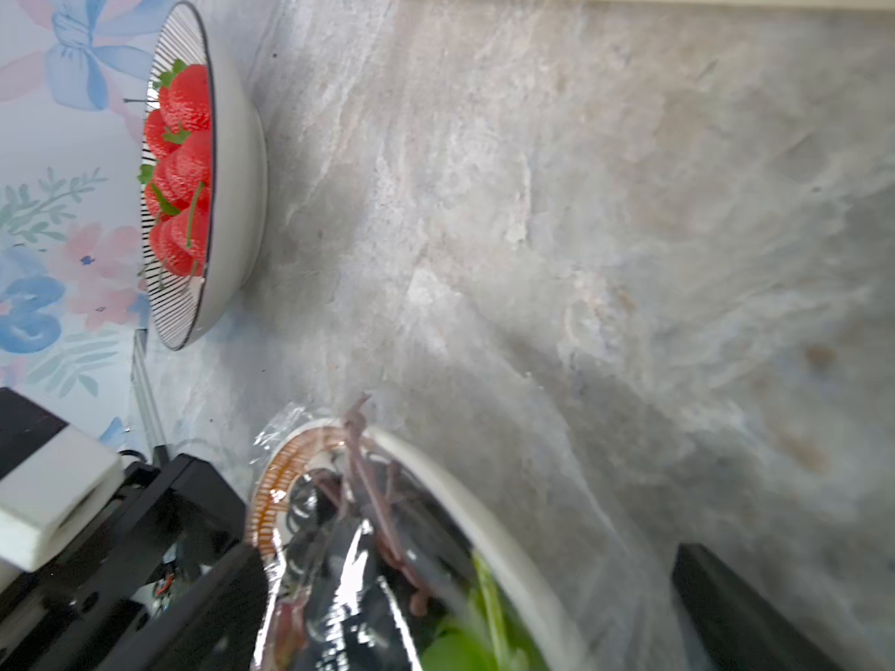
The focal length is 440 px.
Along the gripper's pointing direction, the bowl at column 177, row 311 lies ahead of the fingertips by 21.8 centimeters.
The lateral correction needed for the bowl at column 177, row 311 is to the left.
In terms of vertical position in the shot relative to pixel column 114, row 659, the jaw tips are further up.
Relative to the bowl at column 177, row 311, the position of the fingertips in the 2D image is lower.
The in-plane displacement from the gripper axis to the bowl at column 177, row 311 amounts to 21.5 centimeters to the left and 5.0 centimeters down.
